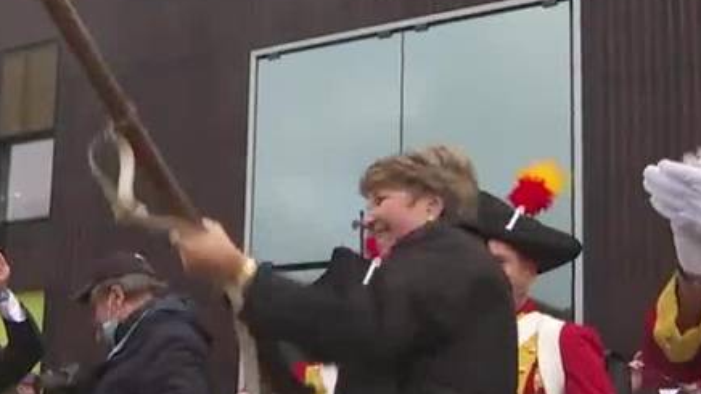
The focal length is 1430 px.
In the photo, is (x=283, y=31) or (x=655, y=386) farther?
(x=283, y=31)

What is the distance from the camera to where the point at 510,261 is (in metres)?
5.03

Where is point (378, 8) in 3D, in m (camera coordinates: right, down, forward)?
(0.26, -1.75, 13.39)

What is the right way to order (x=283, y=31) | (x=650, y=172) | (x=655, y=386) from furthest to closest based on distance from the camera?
(x=283, y=31)
(x=655, y=386)
(x=650, y=172)

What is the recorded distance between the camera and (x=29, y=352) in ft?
21.0

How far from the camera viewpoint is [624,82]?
11773 mm

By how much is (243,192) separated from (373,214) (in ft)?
34.9

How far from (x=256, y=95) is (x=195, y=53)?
3.28 ft

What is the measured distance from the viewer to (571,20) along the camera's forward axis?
1215 centimetres

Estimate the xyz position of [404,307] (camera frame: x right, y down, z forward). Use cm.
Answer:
(12, 25, 321)

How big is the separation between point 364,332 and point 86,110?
12.8m

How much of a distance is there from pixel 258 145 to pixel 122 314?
26.4ft

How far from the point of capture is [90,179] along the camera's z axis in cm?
1518

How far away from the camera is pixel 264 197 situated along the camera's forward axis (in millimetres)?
14053

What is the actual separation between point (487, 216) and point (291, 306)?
2.00 metres

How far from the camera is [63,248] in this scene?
15.6 m

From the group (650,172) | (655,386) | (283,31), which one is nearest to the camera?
(650,172)

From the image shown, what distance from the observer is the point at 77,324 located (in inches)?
605

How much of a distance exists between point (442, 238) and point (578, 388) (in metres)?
1.46

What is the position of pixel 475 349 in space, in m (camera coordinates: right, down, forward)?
(0.29, 0.36, 3.36)

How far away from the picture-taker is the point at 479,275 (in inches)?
132

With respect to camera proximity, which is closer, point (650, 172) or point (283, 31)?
point (650, 172)
